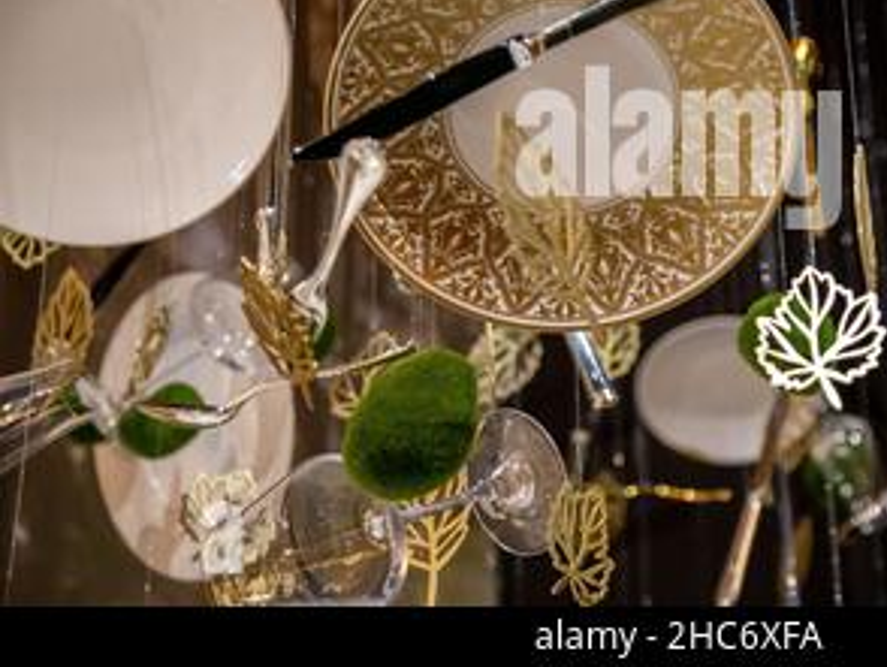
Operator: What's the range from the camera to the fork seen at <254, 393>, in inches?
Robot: approximately 58.3 inches
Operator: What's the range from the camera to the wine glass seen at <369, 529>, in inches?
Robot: approximately 56.3 inches
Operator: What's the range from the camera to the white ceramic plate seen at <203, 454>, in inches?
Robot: approximately 62.7 inches
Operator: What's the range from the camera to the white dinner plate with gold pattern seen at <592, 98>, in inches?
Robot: approximately 60.7 inches
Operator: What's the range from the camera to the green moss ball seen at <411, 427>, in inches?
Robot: approximately 53.4 inches
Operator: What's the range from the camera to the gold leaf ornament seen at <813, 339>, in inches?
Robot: approximately 57.5 inches
